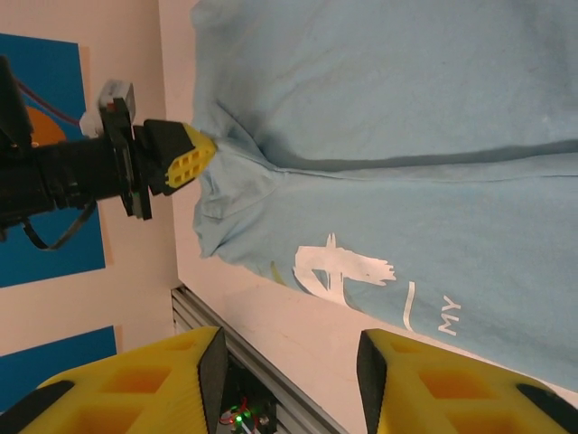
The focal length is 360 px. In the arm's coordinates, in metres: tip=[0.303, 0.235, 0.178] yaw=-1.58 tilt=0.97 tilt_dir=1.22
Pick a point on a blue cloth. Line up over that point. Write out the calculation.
Blue cloth: at (392, 172)
Spot straight below the gripper: (541, 247)
Offset right in the picture ~ -0.100 m
Offset up in the picture ~ 0.034 m
Picture right, in the arm's axes = (cos(yaw), sin(yaw)) = (cos(-1.58), sin(-1.58)) = (-0.009, -1.000)
Picture up, in the arm's axes = (-sin(yaw), cos(yaw)) = (1.000, -0.009)
Move = offset right * picture right + offset up * picture up = -0.100 * (-0.009, -1.000) + 0.034 * (1.000, -0.009) = (0.035, 0.100) m
Goal = tip + move = (0.303, 0.235) + (0.035, 0.100) = (0.338, 0.335) m
Distance to move = sqrt(0.035**2 + 0.100**2) = 0.106 m
Lined up before moving (within 0.02 m)? 0.106 >= 0.02, so no
